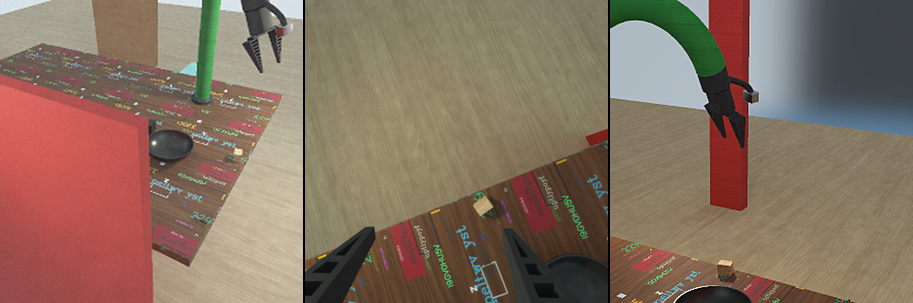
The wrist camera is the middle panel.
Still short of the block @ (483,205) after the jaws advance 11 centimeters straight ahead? Yes.
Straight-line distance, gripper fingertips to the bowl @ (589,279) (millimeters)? 418
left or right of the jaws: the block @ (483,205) right
